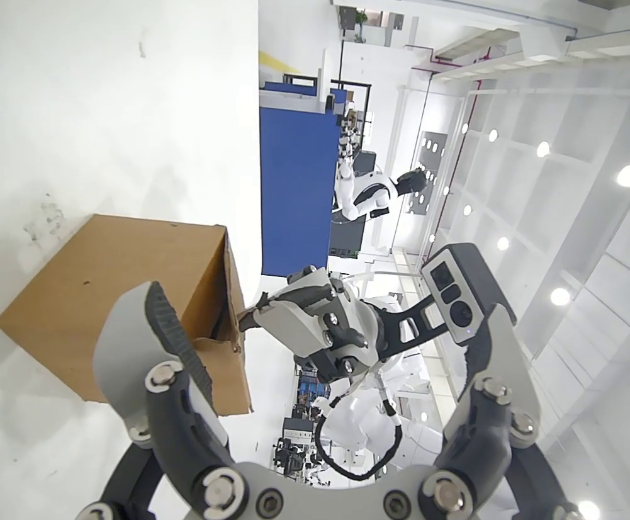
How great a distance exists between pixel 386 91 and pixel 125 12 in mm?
7781

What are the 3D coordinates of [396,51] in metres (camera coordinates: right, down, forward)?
(1.731, -4.438, 6.681)

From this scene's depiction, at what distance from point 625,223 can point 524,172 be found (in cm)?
192.7

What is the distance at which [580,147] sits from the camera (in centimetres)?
432.2

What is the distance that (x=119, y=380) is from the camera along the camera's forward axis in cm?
7.7

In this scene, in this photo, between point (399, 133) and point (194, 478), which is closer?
point (194, 478)

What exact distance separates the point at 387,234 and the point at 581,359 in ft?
14.780

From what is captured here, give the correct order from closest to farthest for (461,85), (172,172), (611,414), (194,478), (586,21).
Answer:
(194,478), (172,172), (611,414), (586,21), (461,85)

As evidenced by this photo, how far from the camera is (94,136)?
181mm

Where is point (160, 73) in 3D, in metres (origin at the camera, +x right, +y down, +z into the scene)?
(-0.115, -0.139, 0.239)

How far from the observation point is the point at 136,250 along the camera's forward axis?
0.165 meters

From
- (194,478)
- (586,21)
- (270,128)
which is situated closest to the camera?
(194,478)

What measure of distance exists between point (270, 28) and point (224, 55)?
10.372ft

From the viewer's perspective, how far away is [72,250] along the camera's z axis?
0.161 m

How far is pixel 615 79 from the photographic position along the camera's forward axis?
390.2cm

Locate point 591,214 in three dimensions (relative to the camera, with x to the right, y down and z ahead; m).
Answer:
(4.037, -0.700, 4.121)

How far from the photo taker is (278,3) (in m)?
3.002

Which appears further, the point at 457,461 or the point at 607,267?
the point at 607,267

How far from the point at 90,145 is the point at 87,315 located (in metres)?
0.103

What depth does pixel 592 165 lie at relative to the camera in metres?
4.072

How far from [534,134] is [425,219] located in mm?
2696

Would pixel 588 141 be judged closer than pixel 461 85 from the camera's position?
Yes

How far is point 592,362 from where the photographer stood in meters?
3.740
